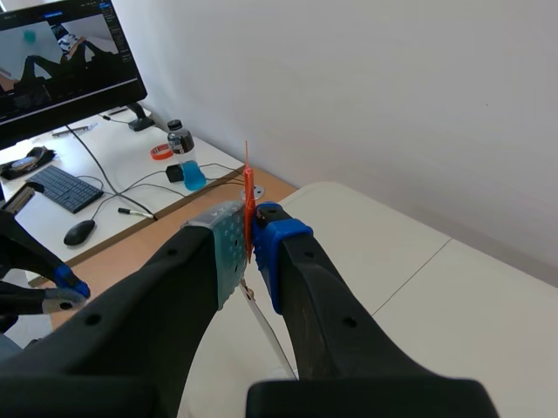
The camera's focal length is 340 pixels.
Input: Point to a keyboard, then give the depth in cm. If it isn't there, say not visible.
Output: (65, 188), 118.8 centimetres
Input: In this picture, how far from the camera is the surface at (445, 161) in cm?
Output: 59.8
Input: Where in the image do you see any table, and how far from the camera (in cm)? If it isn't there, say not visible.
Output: (454, 305), 41.4 centimetres
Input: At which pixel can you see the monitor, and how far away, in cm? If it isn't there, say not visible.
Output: (65, 62), 114.8 centimetres
